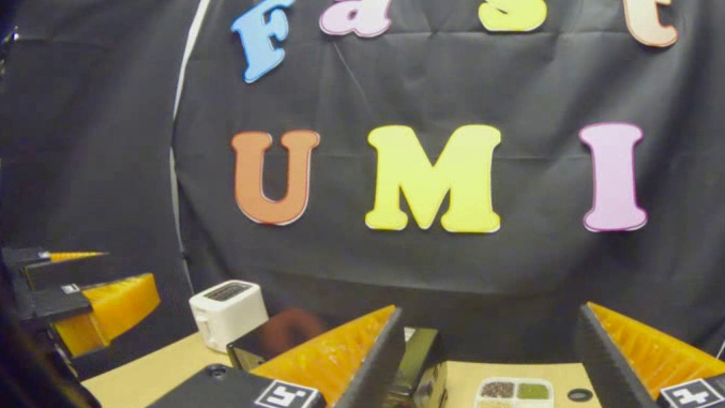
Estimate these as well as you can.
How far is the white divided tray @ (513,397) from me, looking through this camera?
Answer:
It's roughly 52.4 cm from the lens.
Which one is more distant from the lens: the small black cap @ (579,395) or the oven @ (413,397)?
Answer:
The small black cap, it's more distant.
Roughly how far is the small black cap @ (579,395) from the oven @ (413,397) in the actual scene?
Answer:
I'd say 37.0 cm.
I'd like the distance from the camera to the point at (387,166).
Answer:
The camera is 84.4 cm from the point at (387,166).
